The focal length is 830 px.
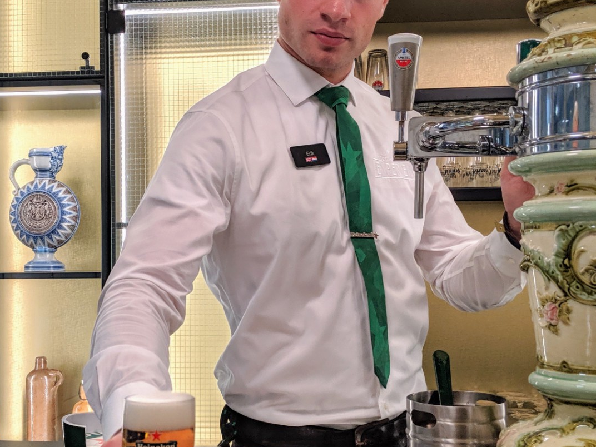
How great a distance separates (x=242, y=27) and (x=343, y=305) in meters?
1.40

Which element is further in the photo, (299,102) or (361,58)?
(361,58)

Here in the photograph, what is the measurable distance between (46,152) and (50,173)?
0.24 ft

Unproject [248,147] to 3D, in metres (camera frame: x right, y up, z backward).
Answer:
(-0.10, 0.15, -1.65)

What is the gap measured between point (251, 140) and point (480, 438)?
3.15 ft

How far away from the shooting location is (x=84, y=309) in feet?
9.86

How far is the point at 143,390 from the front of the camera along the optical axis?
0.86 m

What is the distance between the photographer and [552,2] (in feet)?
2.48

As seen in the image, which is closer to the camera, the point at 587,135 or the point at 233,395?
the point at 587,135

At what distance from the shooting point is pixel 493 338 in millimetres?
2969

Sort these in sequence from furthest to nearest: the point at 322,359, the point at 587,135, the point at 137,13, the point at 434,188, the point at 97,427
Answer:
the point at 137,13 → the point at 434,188 → the point at 322,359 → the point at 97,427 → the point at 587,135

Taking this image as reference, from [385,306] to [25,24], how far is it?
1.82 meters

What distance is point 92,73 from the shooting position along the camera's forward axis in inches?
107

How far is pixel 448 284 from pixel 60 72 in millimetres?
1625

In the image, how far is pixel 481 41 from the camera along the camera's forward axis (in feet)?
9.80

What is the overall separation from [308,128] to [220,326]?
3.83ft

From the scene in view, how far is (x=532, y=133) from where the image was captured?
747mm

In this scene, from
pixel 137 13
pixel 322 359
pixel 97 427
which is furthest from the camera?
pixel 137 13

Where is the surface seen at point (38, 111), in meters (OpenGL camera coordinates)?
(-0.97, 0.42, -3.03)

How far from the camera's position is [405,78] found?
0.92 m

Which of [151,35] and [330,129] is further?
[151,35]

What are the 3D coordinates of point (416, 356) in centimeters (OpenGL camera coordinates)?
(25, -28, -173)

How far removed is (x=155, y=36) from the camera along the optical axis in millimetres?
2743
